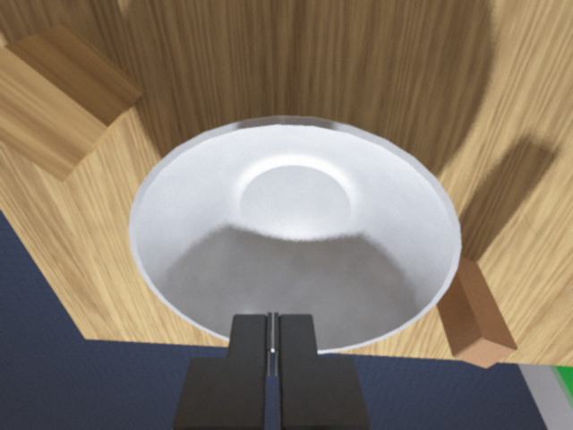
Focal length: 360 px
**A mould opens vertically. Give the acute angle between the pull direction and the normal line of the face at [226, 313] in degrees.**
61 degrees

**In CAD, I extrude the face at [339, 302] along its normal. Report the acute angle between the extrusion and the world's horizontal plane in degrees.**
37 degrees

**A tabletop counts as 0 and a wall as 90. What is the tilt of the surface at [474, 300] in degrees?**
90 degrees

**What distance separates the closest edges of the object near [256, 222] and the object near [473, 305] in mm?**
22 millimeters

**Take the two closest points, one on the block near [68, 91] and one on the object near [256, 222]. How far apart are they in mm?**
23 millimeters

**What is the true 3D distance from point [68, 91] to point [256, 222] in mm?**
112 millimeters

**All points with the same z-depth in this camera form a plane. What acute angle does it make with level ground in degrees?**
39 degrees

